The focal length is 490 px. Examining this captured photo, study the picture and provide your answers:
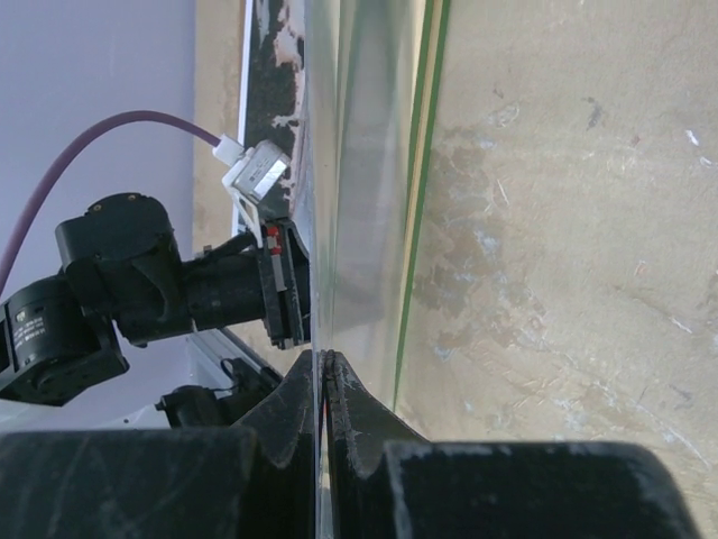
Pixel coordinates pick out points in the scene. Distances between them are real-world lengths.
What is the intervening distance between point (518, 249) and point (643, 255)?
7.9 centimetres

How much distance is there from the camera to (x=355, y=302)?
1.363 ft

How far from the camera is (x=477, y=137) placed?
360 millimetres

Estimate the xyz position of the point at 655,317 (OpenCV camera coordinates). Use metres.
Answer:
(0.166, 0.027, 0.281)

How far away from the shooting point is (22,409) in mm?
334

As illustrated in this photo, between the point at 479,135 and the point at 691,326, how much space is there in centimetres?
18.0

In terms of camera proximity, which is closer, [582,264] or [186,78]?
[582,264]

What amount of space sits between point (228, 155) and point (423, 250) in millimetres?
175

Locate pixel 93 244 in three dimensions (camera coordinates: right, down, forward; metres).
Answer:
(-0.166, -0.016, 0.294)

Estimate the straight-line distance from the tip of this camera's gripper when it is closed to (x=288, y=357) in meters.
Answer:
0.462

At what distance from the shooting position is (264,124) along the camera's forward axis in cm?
58.0

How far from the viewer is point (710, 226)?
25.8cm

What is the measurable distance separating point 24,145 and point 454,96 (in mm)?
591

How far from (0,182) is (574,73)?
698mm

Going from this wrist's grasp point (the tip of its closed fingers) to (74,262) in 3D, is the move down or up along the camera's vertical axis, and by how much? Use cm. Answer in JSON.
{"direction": "up", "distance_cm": 3.3}

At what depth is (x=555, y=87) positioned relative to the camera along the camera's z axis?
1.023ft

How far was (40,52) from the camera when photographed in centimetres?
61.9

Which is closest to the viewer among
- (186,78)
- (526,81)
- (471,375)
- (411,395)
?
(526,81)

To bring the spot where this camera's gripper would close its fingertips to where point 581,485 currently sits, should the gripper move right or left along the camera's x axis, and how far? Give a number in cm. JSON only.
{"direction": "right", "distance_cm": 2.5}

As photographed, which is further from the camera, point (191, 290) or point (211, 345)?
point (211, 345)

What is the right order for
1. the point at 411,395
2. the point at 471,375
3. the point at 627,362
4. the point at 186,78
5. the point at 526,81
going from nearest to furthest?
1. the point at 627,362
2. the point at 526,81
3. the point at 471,375
4. the point at 411,395
5. the point at 186,78

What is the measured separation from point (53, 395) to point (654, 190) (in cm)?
40.8

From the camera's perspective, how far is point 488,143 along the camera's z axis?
0.352 meters

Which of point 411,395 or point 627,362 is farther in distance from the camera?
point 411,395

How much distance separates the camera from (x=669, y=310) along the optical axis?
27.6 centimetres

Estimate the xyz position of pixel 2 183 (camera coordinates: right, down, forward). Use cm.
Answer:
(-48.5, -11.7, 63.1)

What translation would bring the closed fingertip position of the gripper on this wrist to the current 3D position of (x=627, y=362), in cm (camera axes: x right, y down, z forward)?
(16.9, 2.7, 14.7)
